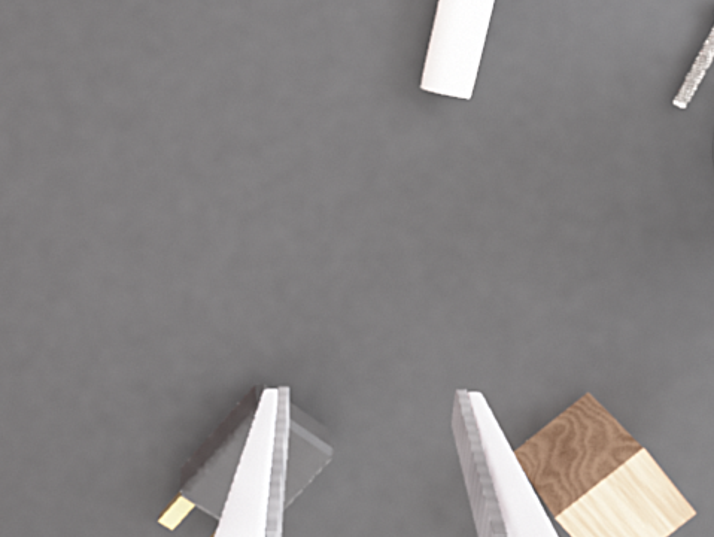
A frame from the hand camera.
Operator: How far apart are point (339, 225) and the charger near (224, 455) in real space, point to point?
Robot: approx. 9.0 centimetres
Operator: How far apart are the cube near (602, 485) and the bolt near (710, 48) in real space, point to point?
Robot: approx. 15.8 centimetres
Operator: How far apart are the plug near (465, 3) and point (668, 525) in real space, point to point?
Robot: approx. 20.3 centimetres
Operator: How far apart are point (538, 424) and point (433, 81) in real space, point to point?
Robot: approx. 14.9 centimetres
